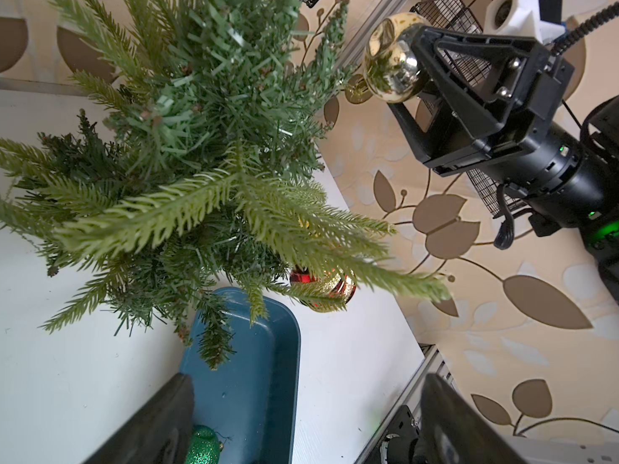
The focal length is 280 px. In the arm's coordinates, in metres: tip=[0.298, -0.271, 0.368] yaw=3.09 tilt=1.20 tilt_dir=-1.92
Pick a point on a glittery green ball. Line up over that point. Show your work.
Glittery green ball: pixel (206, 447)
Going straight down, the gripper lands at: (123, 431)
Offset right in the picture ≈ 0.081 m
Offset up in the picture ≈ -0.014 m
Picture right, in the arm's axes = (cos(yaw), sin(yaw)) = (cos(3.09), sin(3.09)) = (-0.999, 0.052)
Picture up, in the arm's axes = (-sin(yaw), cos(yaw)) = (-0.052, -0.999)
Move = offset right × picture right + offset up × picture up = 0.081 × (-0.999, 0.052) + (-0.014) × (-0.052, -0.999) = (-0.080, 0.018) m
Target = tip + move = (0.298, -0.271) + (-0.080, 0.018) = (0.218, -0.253) m
Length of the move = √((-0.080)² + 0.018²) = 0.082 m
Lined up to begin with (within 0.02 m)? 0.082 ≥ 0.02, so no
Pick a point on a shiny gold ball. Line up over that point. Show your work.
Shiny gold ball: pixel (397, 79)
Going straight down, the gripper lands at: (123, 431)
Offset right in the picture ≈ 0.064 m
Offset up in the picture ≈ 0.215 m
Picture right, in the arm's axes = (cos(yaw), sin(yaw)) = (cos(3.09), sin(3.09)) = (-0.999, 0.052)
Picture up, in the arm's axes = (-sin(yaw), cos(yaw)) = (-0.052, -0.999)
Move = offset right × picture right + offset up × picture up = 0.064 × (-0.999, 0.052) + 0.215 × (-0.052, -0.999) = (-0.075, -0.211) m
Target = tip + move = (0.298, -0.271) + (-0.075, -0.211) = (0.223, -0.482) m
Length of the move = √((-0.075)² + (-0.211)²) = 0.224 m
Lined up to begin with (within 0.02 m)? 0.224 ≥ 0.02, so no
